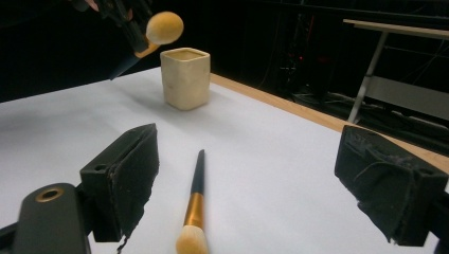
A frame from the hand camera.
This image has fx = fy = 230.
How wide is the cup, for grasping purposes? 9.8 cm
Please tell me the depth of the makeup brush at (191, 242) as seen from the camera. 22.1 cm
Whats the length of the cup 13.8 cm
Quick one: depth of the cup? 44.0 cm
